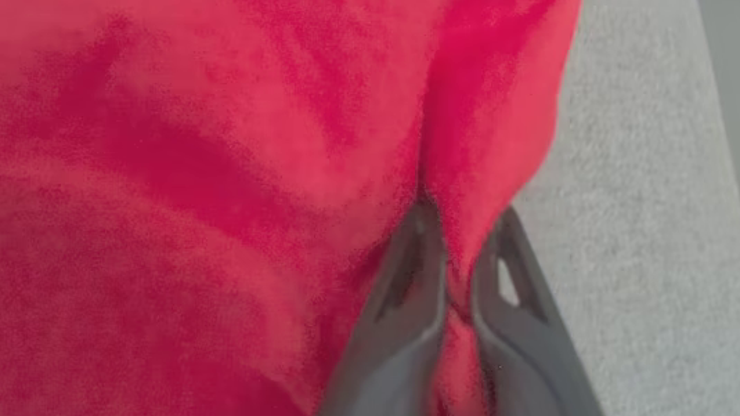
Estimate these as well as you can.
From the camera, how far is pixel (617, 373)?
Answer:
About 7.0 in.
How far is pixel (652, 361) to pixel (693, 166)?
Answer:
About 2.8 in.
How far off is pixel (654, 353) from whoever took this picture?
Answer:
About 7.4 in.
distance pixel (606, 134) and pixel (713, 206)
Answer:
About 2.0 in.
